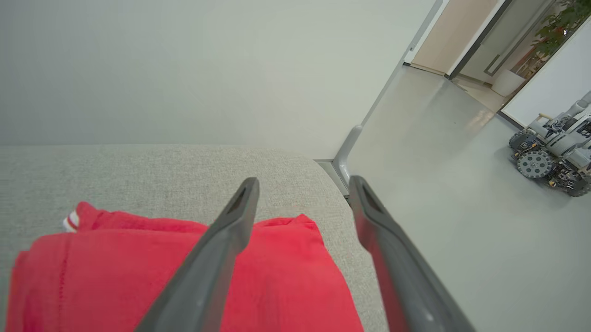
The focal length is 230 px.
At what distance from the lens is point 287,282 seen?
0.167 metres

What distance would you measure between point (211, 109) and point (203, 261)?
0.523 m

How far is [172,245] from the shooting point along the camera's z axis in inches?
5.96

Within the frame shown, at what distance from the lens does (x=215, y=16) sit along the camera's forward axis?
40.7 cm

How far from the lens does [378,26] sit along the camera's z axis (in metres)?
0.534

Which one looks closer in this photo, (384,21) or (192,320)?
(192,320)

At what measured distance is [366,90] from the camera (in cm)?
66.5

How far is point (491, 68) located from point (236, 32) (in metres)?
3.983

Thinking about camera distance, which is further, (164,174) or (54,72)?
(54,72)

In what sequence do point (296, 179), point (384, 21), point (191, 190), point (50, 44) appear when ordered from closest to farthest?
point (191, 190), point (296, 179), point (50, 44), point (384, 21)

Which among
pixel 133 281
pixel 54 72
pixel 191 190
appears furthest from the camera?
pixel 54 72

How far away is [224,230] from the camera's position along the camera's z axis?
78 millimetres

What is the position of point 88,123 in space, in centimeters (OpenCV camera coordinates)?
(-42.4, -8.7, 45.6)

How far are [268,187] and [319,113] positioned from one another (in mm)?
446

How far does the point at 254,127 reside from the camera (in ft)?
2.021

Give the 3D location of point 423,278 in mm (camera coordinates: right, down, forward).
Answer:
(35, 31, 62)

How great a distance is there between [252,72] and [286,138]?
0.766 ft

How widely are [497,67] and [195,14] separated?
162.61 inches

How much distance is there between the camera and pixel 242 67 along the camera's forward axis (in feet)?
1.615

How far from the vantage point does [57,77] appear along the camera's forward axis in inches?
15.02

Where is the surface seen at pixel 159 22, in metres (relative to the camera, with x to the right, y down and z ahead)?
(-0.234, -0.247, 0.383)

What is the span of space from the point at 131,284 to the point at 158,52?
430mm
